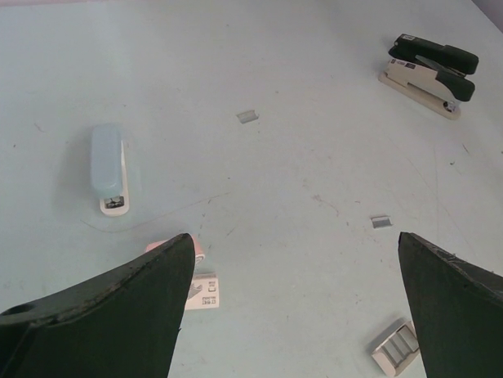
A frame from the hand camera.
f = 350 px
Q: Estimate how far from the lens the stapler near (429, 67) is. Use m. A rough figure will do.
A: 0.58
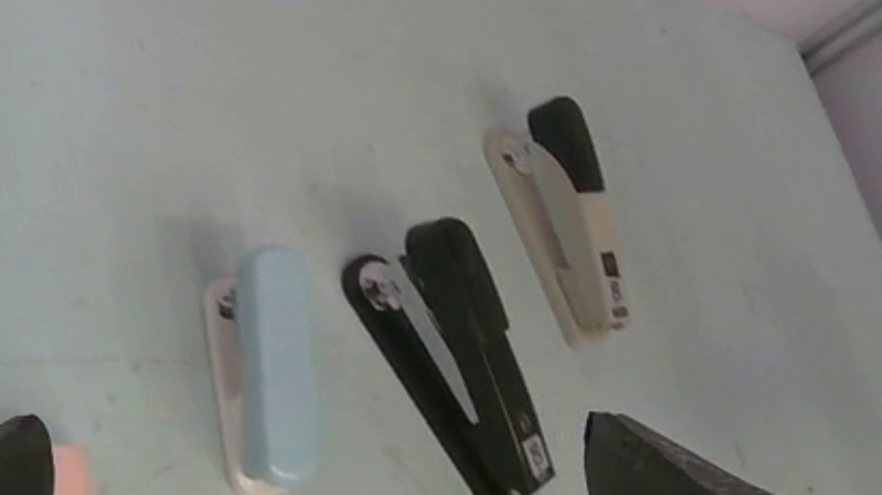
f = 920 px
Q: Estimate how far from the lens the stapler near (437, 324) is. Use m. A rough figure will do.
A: 0.46
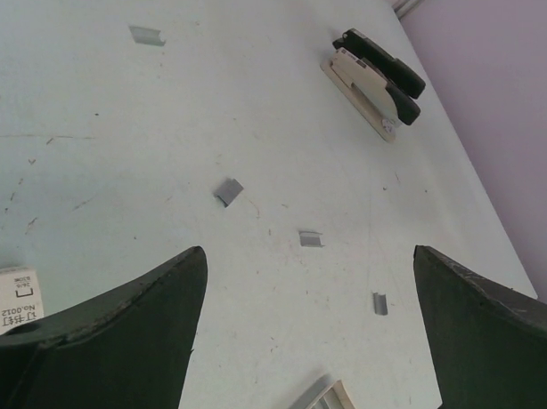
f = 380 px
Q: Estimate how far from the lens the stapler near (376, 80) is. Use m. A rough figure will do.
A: 0.52
